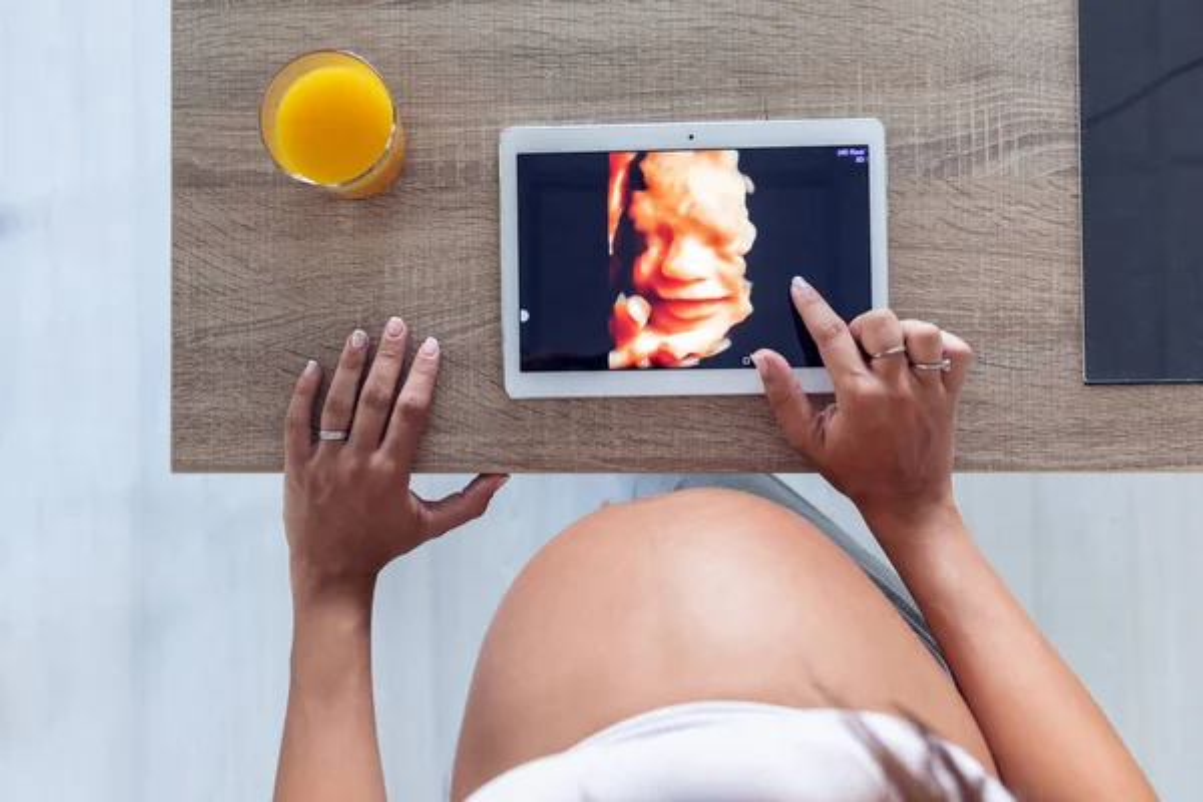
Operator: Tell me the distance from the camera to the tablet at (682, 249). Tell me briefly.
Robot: Estimated at 0.744 meters.
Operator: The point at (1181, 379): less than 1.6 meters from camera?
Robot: Yes.
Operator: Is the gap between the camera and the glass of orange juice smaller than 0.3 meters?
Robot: No.
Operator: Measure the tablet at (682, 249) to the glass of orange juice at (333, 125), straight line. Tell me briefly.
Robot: ~0.223 meters
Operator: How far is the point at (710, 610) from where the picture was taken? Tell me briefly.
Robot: Roughly 0.667 meters.
